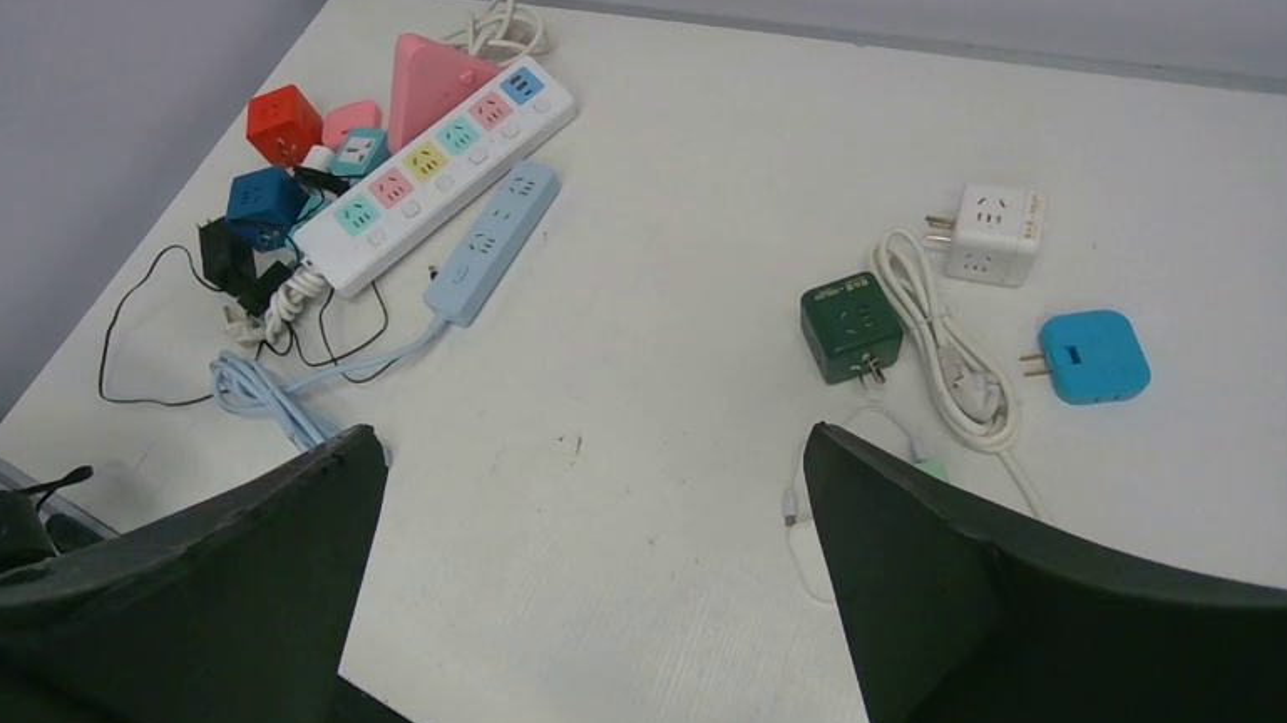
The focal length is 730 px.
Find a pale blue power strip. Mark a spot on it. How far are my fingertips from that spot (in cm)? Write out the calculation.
Where the fingertips would meet: at (597, 436), depth ~ 14.9 cm
Pale blue power strip: at (491, 243), depth ~ 65.3 cm
Ahead = object depth - fingertip depth = 65.3 - 14.9 = 50.4 cm
Right of the fingertips ~ -10.0 cm
Down from the fingertips ~ -11.4 cm
Straight-line distance = sqrt(ahead**2 + right**2 + down**2) = sqrt(50.4**2 + (-10.0)**2 + (-11.4)**2) = 52.6 cm
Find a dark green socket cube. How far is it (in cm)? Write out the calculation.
Position in the image: (851, 325)
Opposite edges: (837, 282), (867, 373)
Size in pixels = sqrt((867 - 837)**2 + (373 - 282)**2) = 96 px
Real size ~ 6.9 cm
Depth = focal length * real size / size in pixels = 730 * 6.9 / 96 = 52.5 cm
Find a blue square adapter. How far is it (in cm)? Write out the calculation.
Position in the image: (1092, 352)
Opposite edges: (1083, 311), (1093, 403)
Size in pixels = sqrt((1093 - 1083)**2 + (403 - 311)**2) = 93 px
Real size ~ 6.7 cm
Depth = focal length * real size / size in pixels = 730 * 6.7 / 93 = 52.6 cm
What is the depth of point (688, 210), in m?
0.652
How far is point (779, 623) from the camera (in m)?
0.484
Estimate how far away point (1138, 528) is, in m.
0.457
